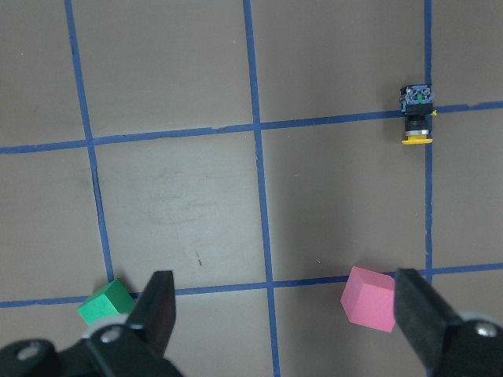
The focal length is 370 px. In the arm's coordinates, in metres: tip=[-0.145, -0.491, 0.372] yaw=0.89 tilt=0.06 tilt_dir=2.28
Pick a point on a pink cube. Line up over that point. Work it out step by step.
Pink cube: pixel (369, 290)
Where the gripper would land: (269, 175)
Gap right in the picture ≈ 0.129 m
Gap up in the picture ≈ -0.150 m
Picture right, in the arm's axes = (cos(yaw), sin(yaw)) = (cos(0.89), sin(0.89)) = (0.629, 0.777)
Picture up, in the arm's axes = (-sin(yaw), cos(yaw)) = (-0.777, 0.629)
Move = gap right × picture right + gap up × picture up = 0.129 × (0.629, 0.777) + (-0.150) × (-0.777, 0.629) = (0.198, 0.006) m
Goal = tip + move = (-0.145, -0.491) + (0.198, 0.006) = (0.053, -0.485) m
Distance to move = √(0.198² + 0.006²) = 0.198 m
Lined up before moving (within 0.02 m)? 0.198 ≥ 0.02, so no
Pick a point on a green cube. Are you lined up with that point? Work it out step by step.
Green cube: pixel (112, 300)
Where the gripper would land: (269, 175)
Gap right in the picture ≈ -0.225 m
Gap up in the picture ≈ -0.169 m
Picture right, in the arm's axes = (cos(yaw), sin(yaw)) = (cos(0.89), sin(0.89)) = (0.629, 0.777)
Picture up, in the arm's axes = (-sin(yaw), cos(yaw)) = (-0.777, 0.629)
Move = gap right × picture right + gap up × picture up = -0.225 × (0.629, 0.777) + (-0.169) × (-0.777, 0.629) = (-0.010, -0.281) m
Goal = tip + move = (-0.145, -0.491) + (-0.010, -0.281) = (-0.155, -0.772) m
Distance to move = √((-0.010)² + (-0.281)²) = 0.281 m
Lined up (within 0.02 m)? 0.281 ≥ 0.02, so no
